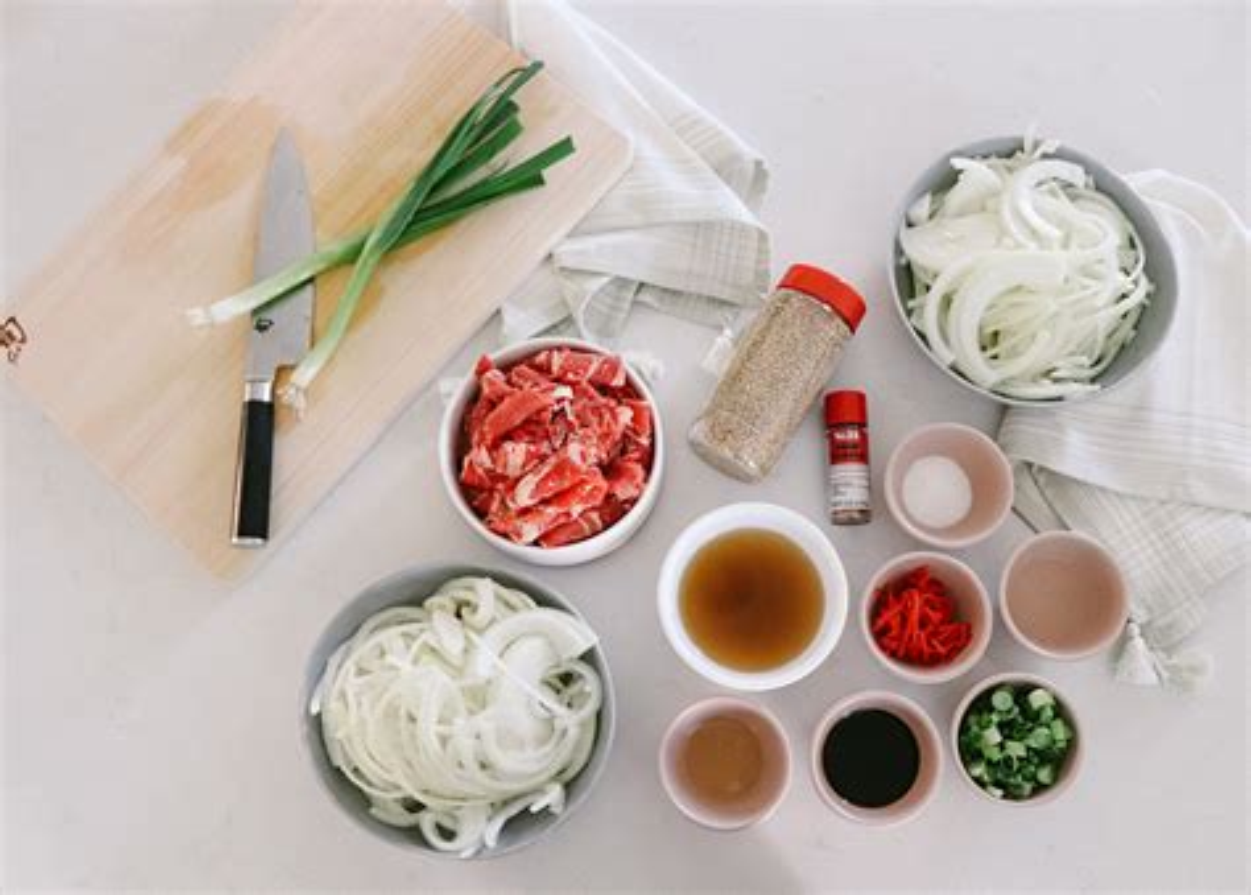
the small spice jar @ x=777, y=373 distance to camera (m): 1.416
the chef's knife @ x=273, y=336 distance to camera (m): 1.458
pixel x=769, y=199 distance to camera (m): 1.516
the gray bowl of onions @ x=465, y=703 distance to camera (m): 1.340
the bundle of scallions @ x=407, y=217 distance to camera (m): 1.455
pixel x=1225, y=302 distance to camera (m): 1.457
